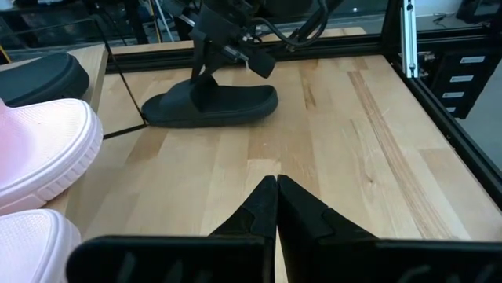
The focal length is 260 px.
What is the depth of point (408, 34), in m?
0.48
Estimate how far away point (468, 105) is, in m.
0.61
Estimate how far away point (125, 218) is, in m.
0.31
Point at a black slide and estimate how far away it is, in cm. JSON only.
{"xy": [201, 104], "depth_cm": 40.7}
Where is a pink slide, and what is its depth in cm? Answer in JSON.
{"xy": [51, 130], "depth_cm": 16.6}
